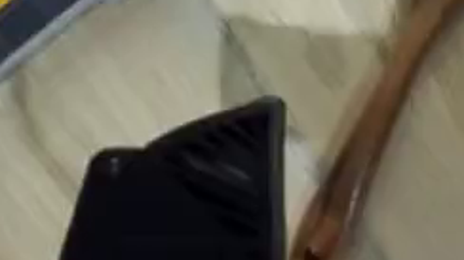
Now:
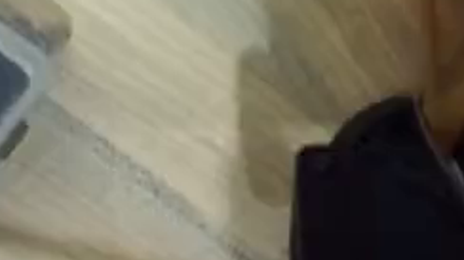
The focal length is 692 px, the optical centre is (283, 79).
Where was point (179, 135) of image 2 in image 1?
[257, 2]
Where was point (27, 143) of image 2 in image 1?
out of view
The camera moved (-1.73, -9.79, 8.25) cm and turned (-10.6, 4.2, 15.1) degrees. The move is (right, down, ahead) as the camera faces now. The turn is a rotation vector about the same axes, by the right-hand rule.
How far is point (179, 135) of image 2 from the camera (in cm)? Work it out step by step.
In image 1: (257, 2)
Lens distortion: small
With the camera's turn undone = (257, 2) rotated by (10.6, -4.2, -15.1) degrees = (167, -114)
Parallax in y = -114 - 135 = -249 px
Pixels from centre = -114 - 79 = -193 px
Depth = (focal length * move down - pixels from centre * move ahead) / parallax = (692 * (-9.79) - (-193) * 8.25) / (-249) = (-6774.68 - (-1592.25)) / (-249) = -5182.43 / (-249) = 20.8 cm
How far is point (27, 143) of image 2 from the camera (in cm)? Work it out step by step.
In image 1: out of view, so can't triangulate
Depth by eye ~ 20.7 cm
